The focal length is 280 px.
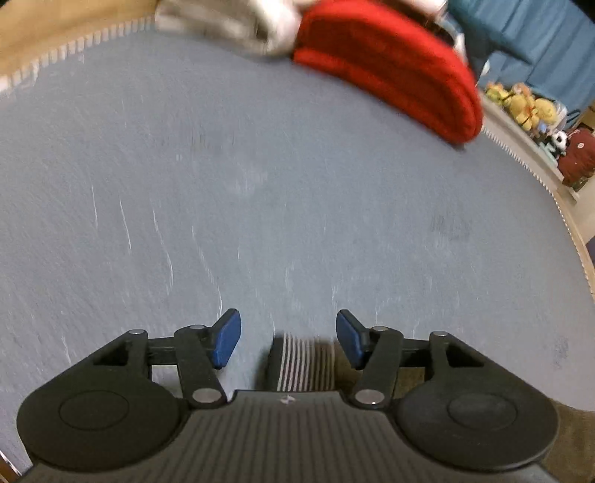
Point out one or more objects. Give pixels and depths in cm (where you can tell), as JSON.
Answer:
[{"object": "pale blanket", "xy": [231, 18]}, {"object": "bed", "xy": [260, 185], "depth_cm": 36.0}, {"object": "folded red blanket", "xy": [390, 71], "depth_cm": 62.2}]

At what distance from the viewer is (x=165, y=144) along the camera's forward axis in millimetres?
361

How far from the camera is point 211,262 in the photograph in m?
0.27

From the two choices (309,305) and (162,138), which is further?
(162,138)

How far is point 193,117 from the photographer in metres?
0.42

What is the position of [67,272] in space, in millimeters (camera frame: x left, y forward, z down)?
(236, 215, 19)

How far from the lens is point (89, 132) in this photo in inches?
13.24

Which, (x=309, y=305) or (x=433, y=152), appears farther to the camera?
(x=433, y=152)

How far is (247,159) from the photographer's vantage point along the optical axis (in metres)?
0.39

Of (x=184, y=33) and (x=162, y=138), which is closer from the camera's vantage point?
(x=162, y=138)

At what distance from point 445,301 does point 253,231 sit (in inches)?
10.59

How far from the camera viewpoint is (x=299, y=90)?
0.60 metres

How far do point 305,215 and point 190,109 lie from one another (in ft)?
1.01

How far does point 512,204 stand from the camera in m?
0.62

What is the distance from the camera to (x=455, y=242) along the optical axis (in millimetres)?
420

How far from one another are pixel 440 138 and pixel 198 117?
2.268ft

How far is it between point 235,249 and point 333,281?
11.2 centimetres

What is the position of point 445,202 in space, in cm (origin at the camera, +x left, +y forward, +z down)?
(-29.8, 48.5, -10.1)
